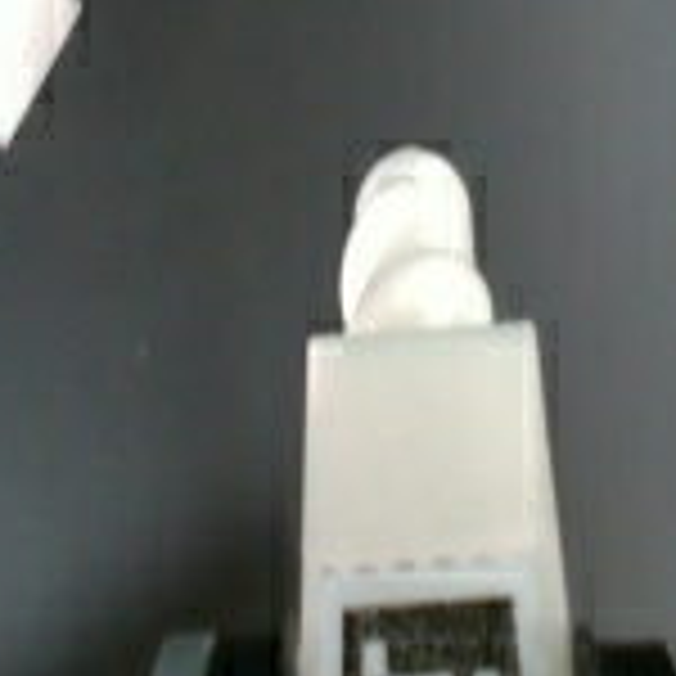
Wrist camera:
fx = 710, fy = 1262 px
Distance of point [114, 570] from the lens in cm?

About 20.0 cm.

Would you say point [132, 15] sits under 8 cm away from the camera?

Nope.

Point [588, 439] — depth in cm?

About 20.3 cm.

How far back from the lens is point [669, 362] in cm?

About 20.3 cm.

